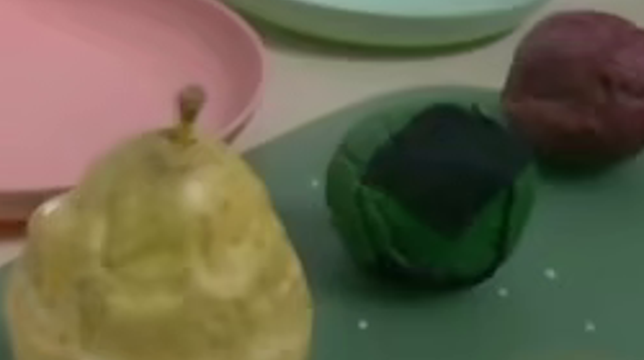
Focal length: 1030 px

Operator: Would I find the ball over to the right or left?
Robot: right
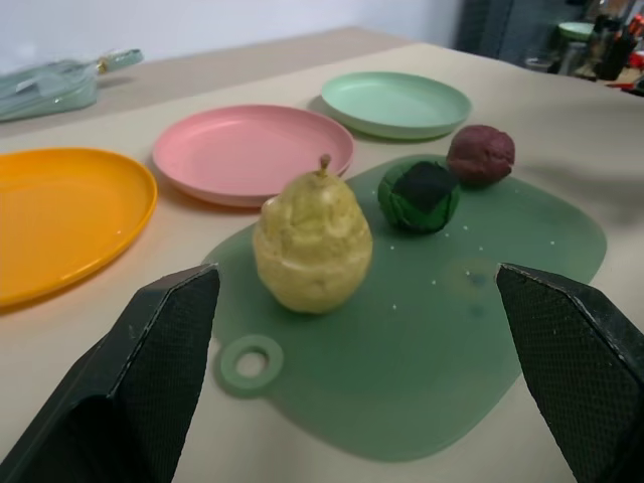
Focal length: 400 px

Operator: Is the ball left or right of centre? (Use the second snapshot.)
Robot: right
